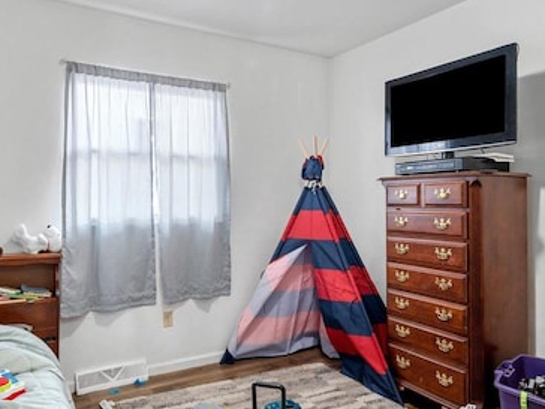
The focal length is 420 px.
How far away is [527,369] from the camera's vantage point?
237 centimetres

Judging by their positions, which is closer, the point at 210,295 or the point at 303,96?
the point at 210,295

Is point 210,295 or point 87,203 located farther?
point 210,295

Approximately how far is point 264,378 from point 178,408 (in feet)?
2.27

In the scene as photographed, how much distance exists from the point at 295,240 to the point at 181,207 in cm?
92

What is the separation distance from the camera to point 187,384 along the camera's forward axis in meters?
2.79

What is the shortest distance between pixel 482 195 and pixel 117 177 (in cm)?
215

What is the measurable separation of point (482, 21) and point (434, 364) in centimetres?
208

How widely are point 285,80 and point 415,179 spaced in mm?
1517

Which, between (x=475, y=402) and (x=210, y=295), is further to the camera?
(x=210, y=295)

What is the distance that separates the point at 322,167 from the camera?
3.51 meters

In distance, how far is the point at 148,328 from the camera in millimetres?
2897

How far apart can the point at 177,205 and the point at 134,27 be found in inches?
50.8

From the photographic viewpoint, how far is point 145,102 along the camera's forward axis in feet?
9.22

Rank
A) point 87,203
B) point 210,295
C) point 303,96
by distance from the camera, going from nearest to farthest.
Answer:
point 87,203 → point 210,295 → point 303,96

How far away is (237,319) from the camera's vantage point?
3342 mm

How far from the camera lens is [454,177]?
238 centimetres

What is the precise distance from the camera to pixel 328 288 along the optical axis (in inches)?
123

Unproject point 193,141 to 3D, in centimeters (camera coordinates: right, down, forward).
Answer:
(-60, -47, 303)

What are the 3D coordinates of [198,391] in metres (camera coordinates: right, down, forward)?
(-0.49, 1.19, 2.67)

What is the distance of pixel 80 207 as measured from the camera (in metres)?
2.56

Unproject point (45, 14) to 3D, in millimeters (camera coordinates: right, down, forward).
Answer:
(-1446, -1212, 2444)

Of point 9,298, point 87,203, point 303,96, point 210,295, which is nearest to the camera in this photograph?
point 9,298
